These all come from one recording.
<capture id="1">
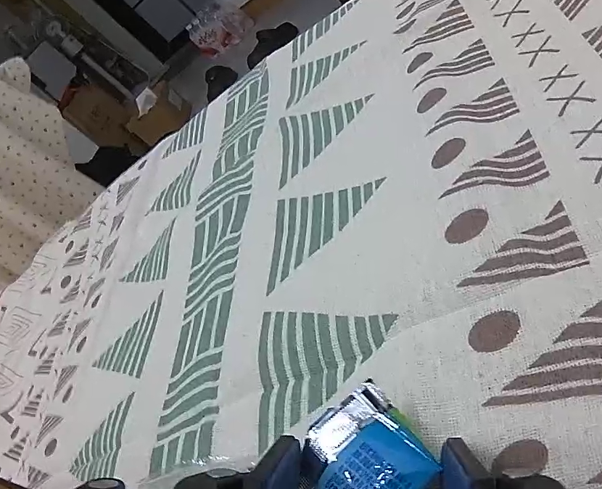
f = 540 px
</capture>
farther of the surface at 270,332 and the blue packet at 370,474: the surface at 270,332
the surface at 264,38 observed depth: 184.1 centimetres
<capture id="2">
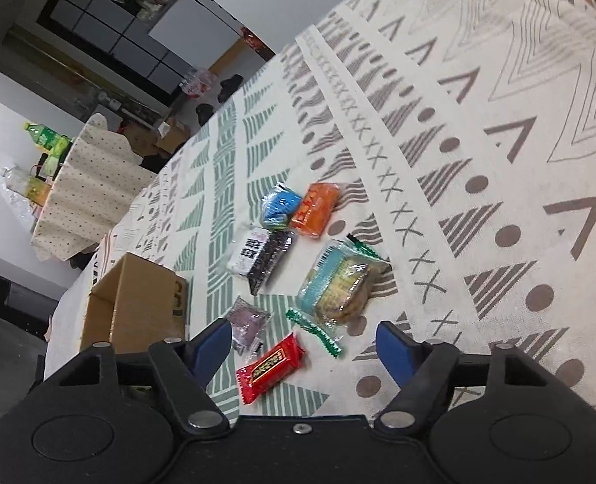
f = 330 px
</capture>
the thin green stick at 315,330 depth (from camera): 24.0 centimetres
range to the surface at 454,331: 17.2 centimetres
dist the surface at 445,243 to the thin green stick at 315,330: 11.4 centimetres
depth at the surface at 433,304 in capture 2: 19.0 centimetres
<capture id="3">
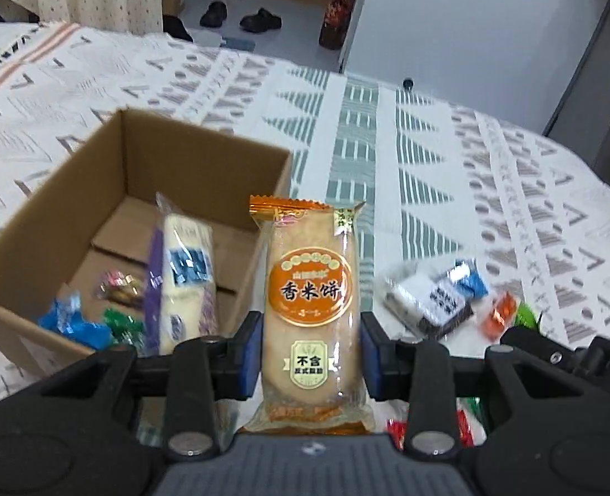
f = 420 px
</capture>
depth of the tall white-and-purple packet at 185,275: 27.4 centimetres
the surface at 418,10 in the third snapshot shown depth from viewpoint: 129.0 centimetres
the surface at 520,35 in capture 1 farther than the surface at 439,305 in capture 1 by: 6.0 centimetres
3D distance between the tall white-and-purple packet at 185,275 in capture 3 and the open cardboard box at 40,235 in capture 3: 10.4 centimetres
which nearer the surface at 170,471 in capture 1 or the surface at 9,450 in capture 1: the surface at 170,471 in capture 1
